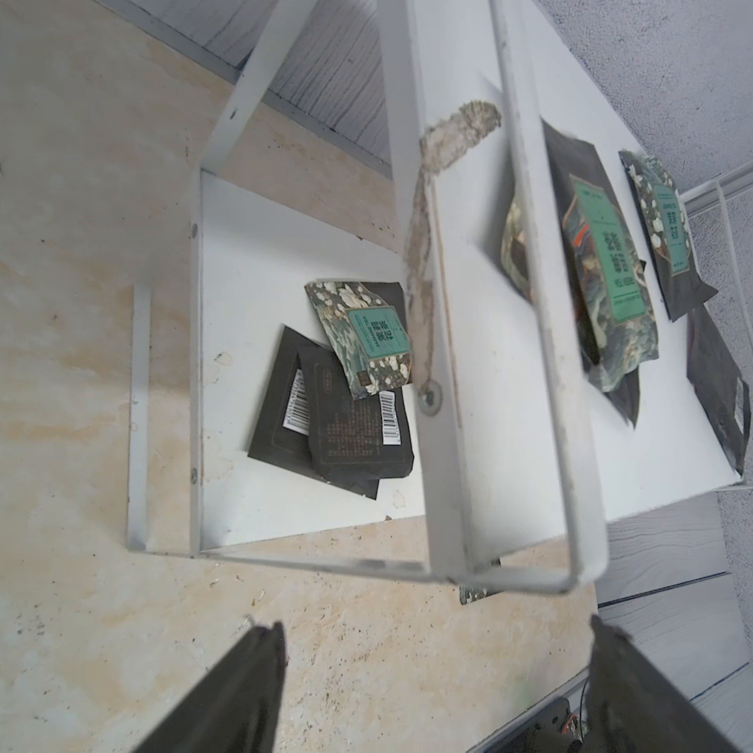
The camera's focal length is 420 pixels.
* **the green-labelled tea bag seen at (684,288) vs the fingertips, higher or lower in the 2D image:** higher
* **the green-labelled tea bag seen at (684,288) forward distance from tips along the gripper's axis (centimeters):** 16.5
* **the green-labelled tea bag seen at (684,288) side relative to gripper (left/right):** right
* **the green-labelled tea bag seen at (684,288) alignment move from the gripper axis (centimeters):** right: 14.2, up: 3.5
